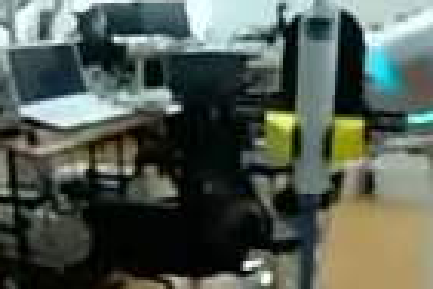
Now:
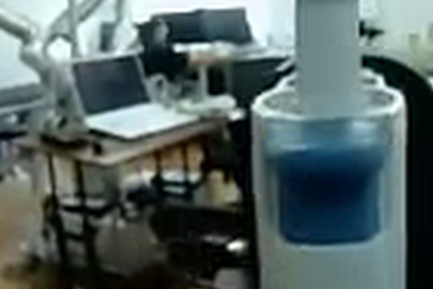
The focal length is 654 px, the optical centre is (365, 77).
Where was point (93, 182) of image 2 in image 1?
[26, 173]
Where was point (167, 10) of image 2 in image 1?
[106, 0]
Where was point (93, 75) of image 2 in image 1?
[30, 63]
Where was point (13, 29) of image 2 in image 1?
out of view
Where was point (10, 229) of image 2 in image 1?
out of view
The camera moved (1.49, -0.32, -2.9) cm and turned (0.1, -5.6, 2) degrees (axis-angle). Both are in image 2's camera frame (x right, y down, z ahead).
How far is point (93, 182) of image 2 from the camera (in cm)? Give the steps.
In image 1: (26, 173)
Lens distortion: too large to triangulate
Estimated depth ≈ 288.4 cm
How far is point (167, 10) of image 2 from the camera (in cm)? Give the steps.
In image 1: (106, 0)
Lens distortion: too large to triangulate
Estimated depth ≈ 612.3 cm
